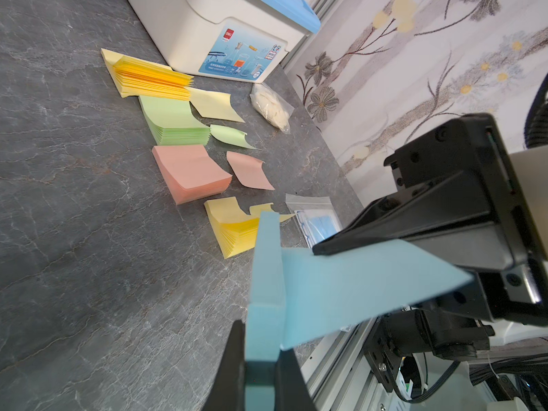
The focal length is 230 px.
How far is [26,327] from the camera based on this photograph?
15.0cm

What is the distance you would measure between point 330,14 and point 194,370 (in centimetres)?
94.1

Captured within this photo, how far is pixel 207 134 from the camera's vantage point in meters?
0.338

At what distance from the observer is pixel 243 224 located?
282mm

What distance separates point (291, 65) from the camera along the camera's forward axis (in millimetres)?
858

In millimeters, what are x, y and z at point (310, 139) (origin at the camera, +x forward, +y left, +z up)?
(662, -102, 176)

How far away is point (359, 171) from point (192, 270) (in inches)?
26.27

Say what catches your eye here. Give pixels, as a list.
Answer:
- blue page (352, 284)

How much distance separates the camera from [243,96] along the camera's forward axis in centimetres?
50.3

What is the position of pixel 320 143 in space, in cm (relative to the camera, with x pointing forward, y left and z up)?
(70.0, -13.7, 17.5)

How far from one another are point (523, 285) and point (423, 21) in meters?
0.750

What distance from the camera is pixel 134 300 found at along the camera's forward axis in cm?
20.1

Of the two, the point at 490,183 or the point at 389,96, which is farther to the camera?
the point at 389,96

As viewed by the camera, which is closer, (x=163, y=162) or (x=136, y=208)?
(x=136, y=208)

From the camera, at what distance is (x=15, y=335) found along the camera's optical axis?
0.478 ft

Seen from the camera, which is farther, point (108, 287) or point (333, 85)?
point (333, 85)

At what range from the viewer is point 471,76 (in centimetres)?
59.0

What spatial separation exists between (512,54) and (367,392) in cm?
73.0
